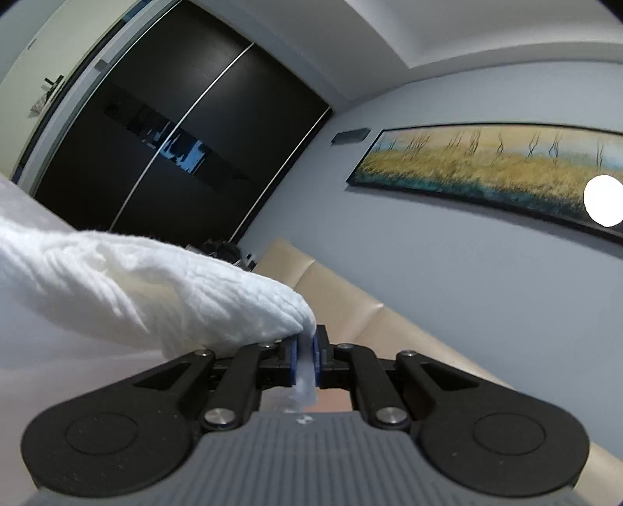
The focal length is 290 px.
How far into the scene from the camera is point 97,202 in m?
1.732

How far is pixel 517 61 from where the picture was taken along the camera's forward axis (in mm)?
920

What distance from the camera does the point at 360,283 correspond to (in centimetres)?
106.7

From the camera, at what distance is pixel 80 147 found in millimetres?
1549

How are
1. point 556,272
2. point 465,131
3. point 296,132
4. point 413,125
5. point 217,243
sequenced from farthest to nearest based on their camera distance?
1. point 296,132
2. point 217,243
3. point 413,125
4. point 465,131
5. point 556,272

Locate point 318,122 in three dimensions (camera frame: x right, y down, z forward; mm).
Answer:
(74, -1224, 2315)

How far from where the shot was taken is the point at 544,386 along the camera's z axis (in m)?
0.441

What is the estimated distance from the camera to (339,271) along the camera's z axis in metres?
1.201

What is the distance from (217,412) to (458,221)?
96.9cm

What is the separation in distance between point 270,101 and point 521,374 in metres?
2.364

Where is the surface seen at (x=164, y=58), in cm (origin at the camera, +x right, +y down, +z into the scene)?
(-111.7, -157.5, 160.7)

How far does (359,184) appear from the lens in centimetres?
137.7

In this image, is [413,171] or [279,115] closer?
[413,171]

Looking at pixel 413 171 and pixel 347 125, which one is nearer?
pixel 413 171

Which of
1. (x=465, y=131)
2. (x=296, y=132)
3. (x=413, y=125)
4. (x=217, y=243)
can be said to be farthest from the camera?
(x=296, y=132)

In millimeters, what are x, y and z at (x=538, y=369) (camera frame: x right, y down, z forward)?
(512, 238, 473)

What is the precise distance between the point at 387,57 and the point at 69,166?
8.050 feet

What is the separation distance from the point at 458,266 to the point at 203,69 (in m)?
2.199

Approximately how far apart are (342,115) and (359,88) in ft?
0.942

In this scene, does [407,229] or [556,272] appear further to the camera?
[407,229]

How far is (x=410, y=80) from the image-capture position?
5.440 feet

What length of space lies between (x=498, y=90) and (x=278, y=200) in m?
1.684

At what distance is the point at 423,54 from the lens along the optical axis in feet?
4.786
